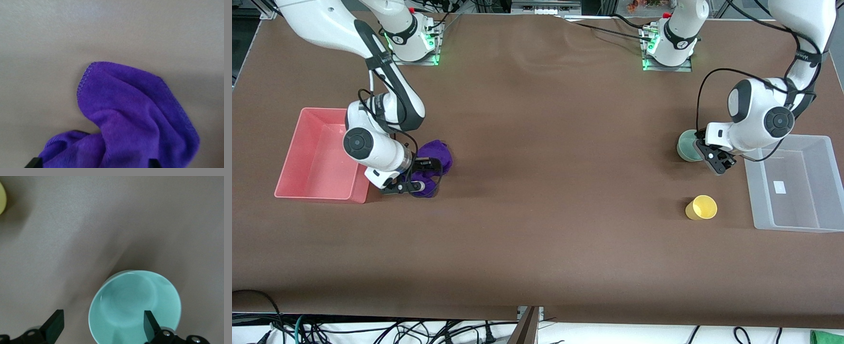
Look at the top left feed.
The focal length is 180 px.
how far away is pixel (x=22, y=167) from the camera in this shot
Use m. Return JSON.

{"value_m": 0.214}

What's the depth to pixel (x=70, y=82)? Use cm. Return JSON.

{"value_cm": 19.0}

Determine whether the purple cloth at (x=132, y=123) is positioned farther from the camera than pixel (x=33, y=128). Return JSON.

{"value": false}

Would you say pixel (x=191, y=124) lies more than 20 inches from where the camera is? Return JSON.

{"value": false}

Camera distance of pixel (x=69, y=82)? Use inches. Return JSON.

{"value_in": 7.5}

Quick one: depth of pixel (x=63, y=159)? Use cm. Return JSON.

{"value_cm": 17.1}

